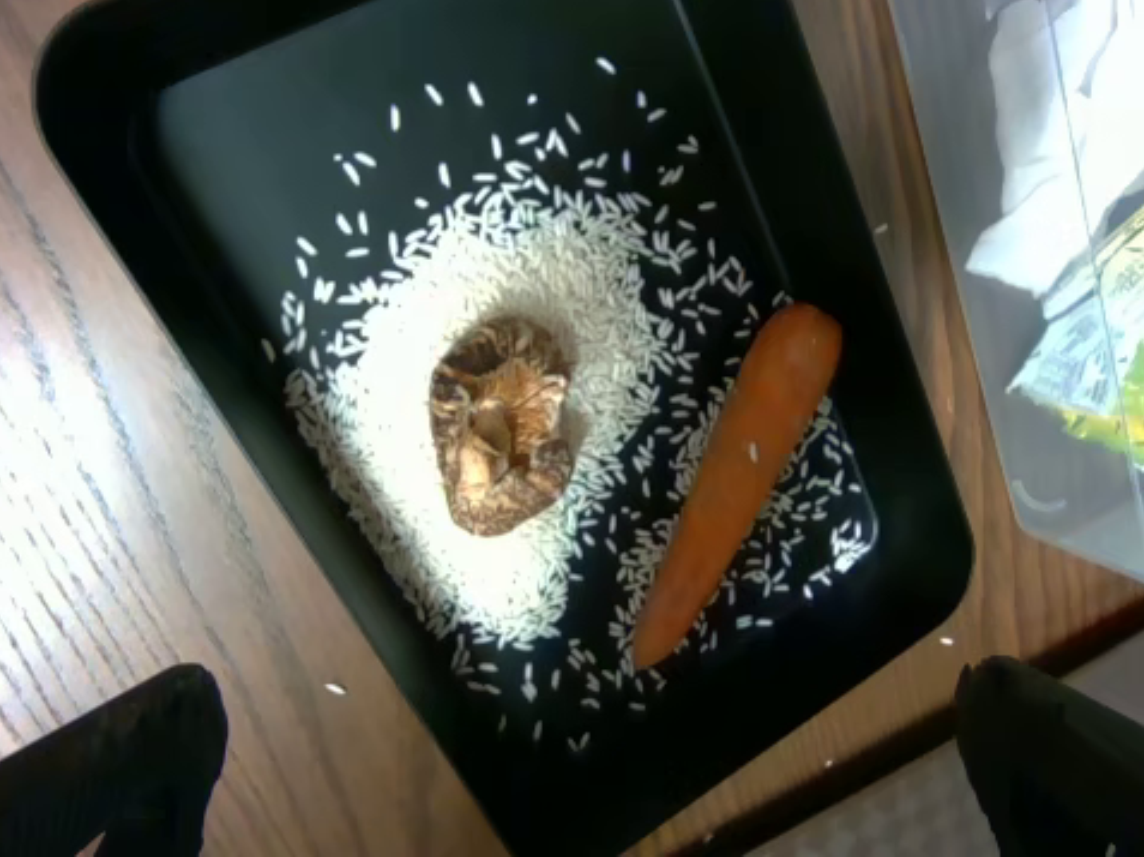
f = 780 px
From the viewpoint of this photo, the carrot is 25 centimeters away.
The camera sees the black tray at a depth of 22 centimeters.
The longest measurement of the carrot is around 13 centimeters.
